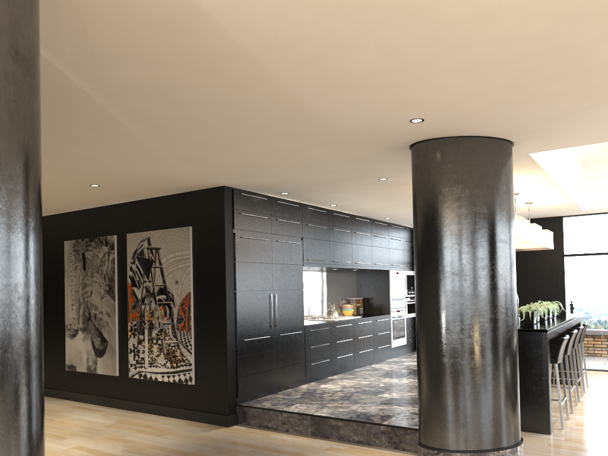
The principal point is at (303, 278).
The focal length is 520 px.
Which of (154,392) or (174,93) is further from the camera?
(154,392)

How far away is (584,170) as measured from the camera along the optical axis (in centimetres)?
871

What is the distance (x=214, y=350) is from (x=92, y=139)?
2.79 meters

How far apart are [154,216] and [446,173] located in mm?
3854

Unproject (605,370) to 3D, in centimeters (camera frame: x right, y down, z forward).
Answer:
(519, 159, 901)

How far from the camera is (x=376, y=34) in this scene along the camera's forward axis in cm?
249

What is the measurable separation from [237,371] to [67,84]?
12.4ft

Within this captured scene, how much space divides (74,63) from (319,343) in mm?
5404

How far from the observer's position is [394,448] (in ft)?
16.2

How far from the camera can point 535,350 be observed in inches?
213

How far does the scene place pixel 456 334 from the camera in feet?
13.7

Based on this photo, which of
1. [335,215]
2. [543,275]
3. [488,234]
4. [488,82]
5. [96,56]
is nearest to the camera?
[96,56]

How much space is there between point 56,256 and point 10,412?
7142 millimetres

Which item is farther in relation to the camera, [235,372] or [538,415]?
[235,372]

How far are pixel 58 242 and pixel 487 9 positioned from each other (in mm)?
7076

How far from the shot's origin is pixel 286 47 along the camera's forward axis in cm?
260

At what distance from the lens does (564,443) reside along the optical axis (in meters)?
5.02

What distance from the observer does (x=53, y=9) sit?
2.20m

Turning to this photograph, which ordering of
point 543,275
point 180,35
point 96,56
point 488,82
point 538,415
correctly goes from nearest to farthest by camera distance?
point 180,35
point 96,56
point 488,82
point 538,415
point 543,275

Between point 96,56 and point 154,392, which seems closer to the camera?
point 96,56

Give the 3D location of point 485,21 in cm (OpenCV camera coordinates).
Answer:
(83, -117, 239)

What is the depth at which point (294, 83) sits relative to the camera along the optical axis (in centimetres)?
305

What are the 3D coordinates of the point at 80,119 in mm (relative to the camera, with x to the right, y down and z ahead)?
(-1538, -1091, 3607)
